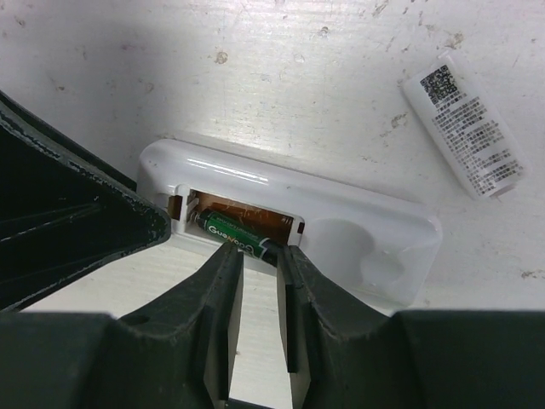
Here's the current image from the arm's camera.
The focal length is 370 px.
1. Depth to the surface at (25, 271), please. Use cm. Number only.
12
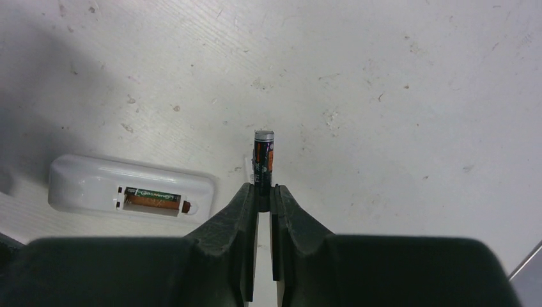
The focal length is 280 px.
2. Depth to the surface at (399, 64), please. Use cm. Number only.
27
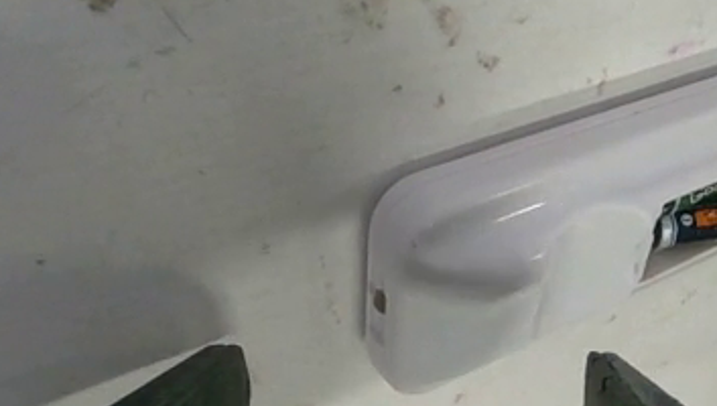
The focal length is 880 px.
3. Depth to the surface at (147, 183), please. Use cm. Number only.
13
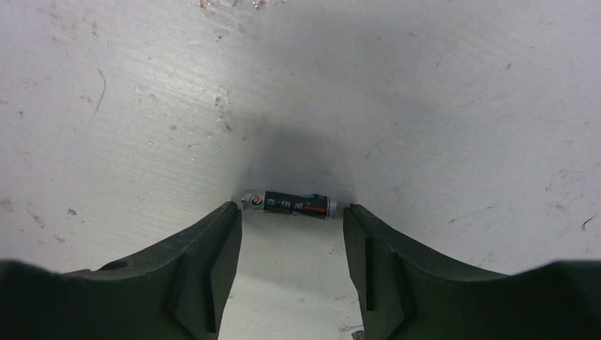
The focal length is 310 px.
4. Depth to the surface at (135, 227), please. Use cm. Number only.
16
